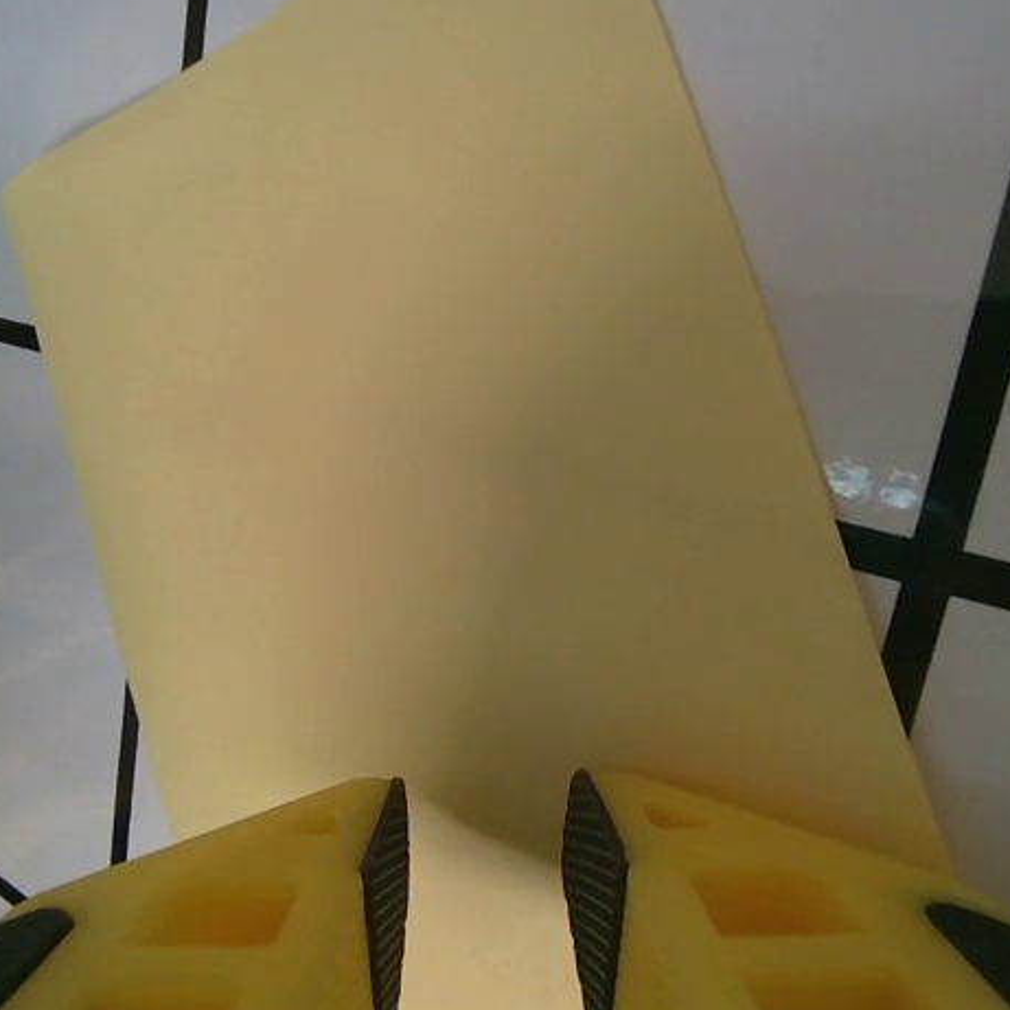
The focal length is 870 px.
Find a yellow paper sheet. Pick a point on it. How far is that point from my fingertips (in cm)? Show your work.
Where the fingertips would meet: pixel (493, 819), depth ≈ 9.3 cm
Yellow paper sheet: pixel (458, 507), depth ≈ 9.8 cm
Ahead = object depth - fingertip depth = 9.8 - 9.3 = 0.5 cm
Right of the fingertips ≈ -0.4 cm
Down from the fingertips ≈ -3.4 cm
Straight-line distance = √(ahead² + right² + down²) = √(0.5² + (-0.4)² + (-3.4)²) = 3.5 cm
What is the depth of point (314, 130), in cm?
10.3
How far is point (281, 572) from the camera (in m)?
0.113
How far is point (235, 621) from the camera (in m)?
0.119
